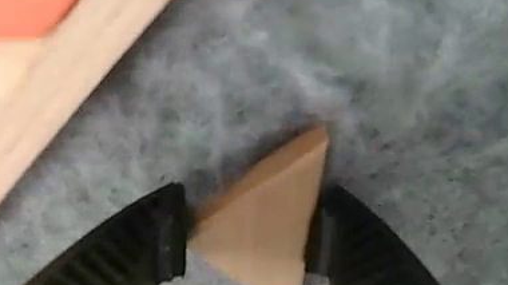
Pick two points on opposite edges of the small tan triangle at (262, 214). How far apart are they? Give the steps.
True size ~ 2.1 cm
Edges: (204, 203), (309, 223)
Size in pixels = sqrt((309 - 204)**2 + (223 - 203)**2) = 107 px
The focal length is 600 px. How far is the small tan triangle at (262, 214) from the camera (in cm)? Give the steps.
Depth = focal length * true size / size in pixels = 600 * 2.1 / 107 = 11.8 cm
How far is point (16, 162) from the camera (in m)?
0.111
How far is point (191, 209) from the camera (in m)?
0.121
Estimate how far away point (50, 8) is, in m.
0.094
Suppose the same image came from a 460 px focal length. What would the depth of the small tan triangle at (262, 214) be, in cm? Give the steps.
Depth = focal length * true size / size in pixels = 460 * 2.1 / 107 = 9.0 cm
